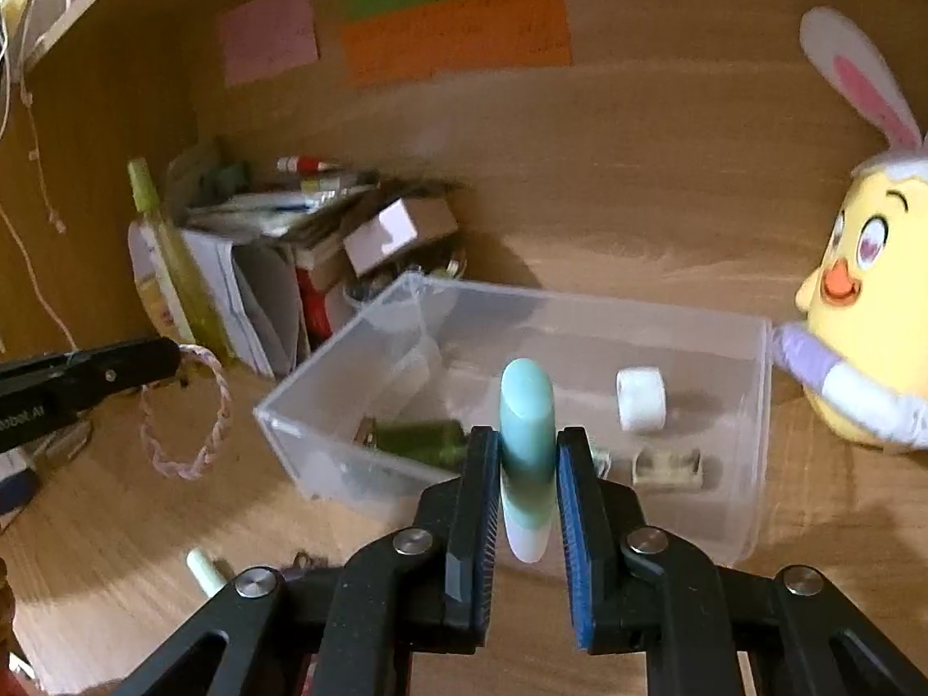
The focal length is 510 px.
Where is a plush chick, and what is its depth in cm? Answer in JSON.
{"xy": [910, 287], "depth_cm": 20.0}
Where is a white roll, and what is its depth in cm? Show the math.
Position in the image: (642, 398)
Opposite edges: (639, 366), (643, 432)
Apparent size = √((643 - 639)² + (432 - 366)²) = 66 px
Actual size ≈ 4.0 cm
Depth = focal length · actual size / apparent size = 510 · 4.0 / 66 = 30.9 cm
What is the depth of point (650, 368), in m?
0.33
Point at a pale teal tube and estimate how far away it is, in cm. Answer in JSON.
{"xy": [528, 424], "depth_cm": 11.0}
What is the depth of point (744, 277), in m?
0.38
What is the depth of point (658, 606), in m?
0.07
